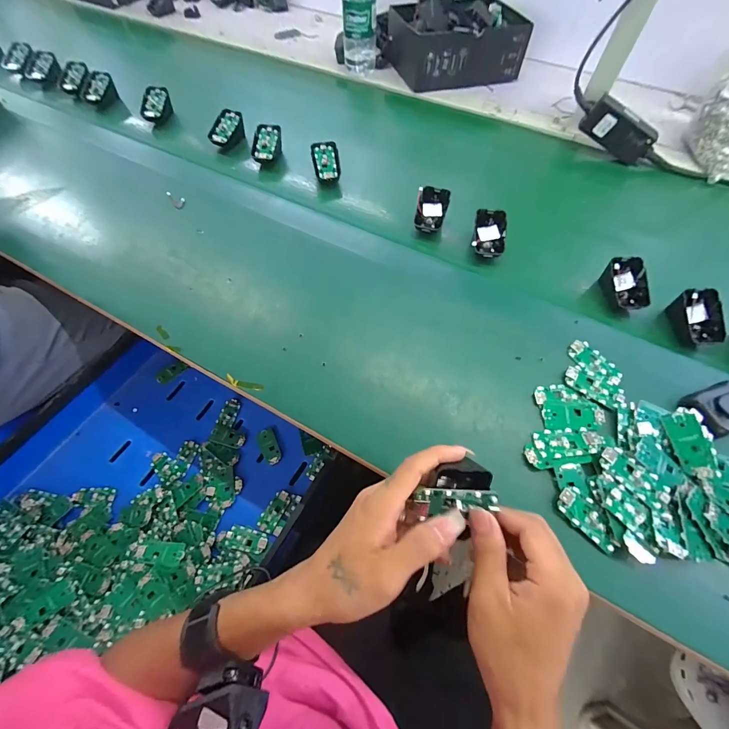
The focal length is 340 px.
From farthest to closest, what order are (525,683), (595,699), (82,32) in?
1. (82,32)
2. (595,699)
3. (525,683)

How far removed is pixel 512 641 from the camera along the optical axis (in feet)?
0.709

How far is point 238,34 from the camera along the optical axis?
884mm

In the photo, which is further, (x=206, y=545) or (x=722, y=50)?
(x=722, y=50)

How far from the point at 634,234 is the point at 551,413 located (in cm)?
60.1

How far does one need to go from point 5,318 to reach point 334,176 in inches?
21.53

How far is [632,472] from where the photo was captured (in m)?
0.340

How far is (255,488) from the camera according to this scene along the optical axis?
57.2 centimetres

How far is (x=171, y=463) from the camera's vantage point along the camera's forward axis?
592 millimetres

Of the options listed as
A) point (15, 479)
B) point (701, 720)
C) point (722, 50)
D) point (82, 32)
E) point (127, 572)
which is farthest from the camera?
point (82, 32)

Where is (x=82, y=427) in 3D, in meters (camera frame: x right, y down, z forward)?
(-0.503, 0.113, 0.613)

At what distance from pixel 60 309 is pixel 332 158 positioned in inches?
19.96

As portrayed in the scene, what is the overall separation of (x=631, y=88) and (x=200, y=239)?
0.902m

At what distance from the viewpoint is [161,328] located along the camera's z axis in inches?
17.75

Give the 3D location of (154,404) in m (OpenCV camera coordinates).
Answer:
(-0.396, 0.076, 0.647)

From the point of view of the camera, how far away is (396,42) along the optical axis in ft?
2.421

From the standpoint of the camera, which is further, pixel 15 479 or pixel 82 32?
pixel 82 32

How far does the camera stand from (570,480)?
351 mm

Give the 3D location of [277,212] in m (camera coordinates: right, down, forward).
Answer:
(-0.137, -0.238, 0.539)

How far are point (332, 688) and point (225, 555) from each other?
8.98 inches

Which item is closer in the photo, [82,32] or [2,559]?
[2,559]

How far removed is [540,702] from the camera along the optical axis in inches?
8.16

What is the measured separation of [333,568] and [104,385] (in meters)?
0.602
